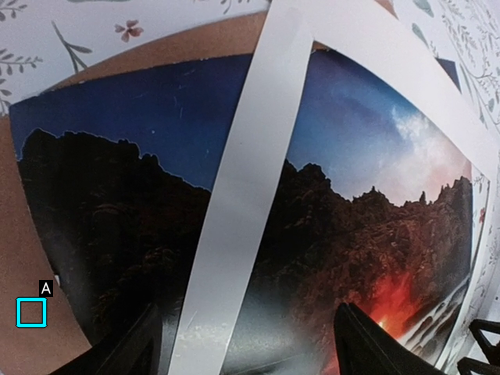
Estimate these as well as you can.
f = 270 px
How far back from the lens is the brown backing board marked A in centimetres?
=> 7.8 centimetres.
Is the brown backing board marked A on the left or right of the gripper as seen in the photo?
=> Left.
